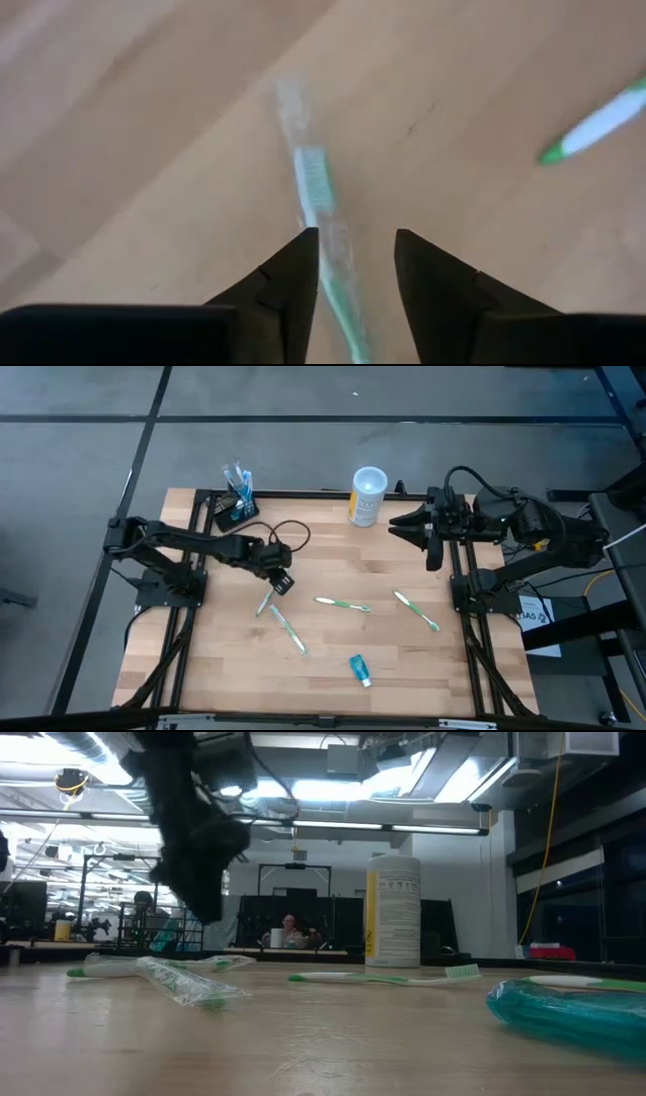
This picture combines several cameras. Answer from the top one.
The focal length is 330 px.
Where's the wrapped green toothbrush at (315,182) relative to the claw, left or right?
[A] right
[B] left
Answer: B
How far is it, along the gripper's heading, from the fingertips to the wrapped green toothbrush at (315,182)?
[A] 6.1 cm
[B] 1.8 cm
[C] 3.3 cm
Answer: A
